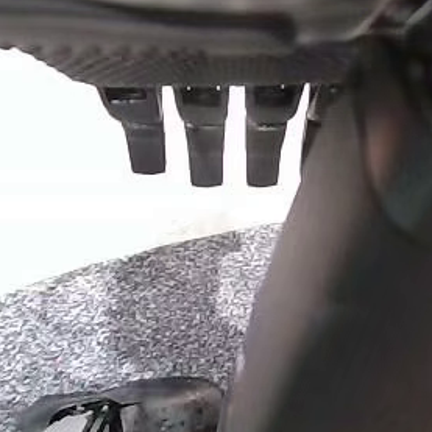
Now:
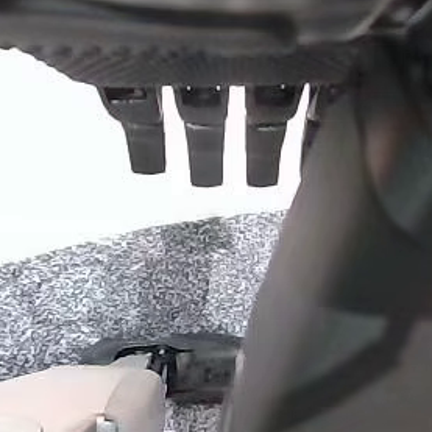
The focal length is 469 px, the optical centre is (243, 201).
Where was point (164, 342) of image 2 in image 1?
[106, 397]
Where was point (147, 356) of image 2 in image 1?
[86, 415]
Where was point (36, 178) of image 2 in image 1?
out of view
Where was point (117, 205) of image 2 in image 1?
[46, 246]
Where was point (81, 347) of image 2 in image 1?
[15, 411]
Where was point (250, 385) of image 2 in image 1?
on the gripper
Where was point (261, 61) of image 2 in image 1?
on the gripper
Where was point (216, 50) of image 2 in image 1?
on the gripper
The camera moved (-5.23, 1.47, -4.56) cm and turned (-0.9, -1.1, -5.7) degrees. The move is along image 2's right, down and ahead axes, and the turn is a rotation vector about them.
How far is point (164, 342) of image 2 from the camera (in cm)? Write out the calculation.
In image 1: (106, 397)
Lens distortion: small
Without the rotation = (106, 397) rotated by (0.9, 1.1, 5.7) degrees = (98, 373)
Shift in x = 98 - 164 = -66 px
Pixels from centre = 98 - 243 = -145 px
Depth = (focal length * move right - pixels from centre * move ahead) / shift = (469 * (-5.23) - (-145) * (-4.56)) / (-66) = (-2452.87 - 661.2) / (-66) = -3114.07 / (-66) = 47.2 cm
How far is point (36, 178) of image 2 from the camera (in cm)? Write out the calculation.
In image 1: out of view, so can't triangulate
Depth by eye ≈ 51.7 cm
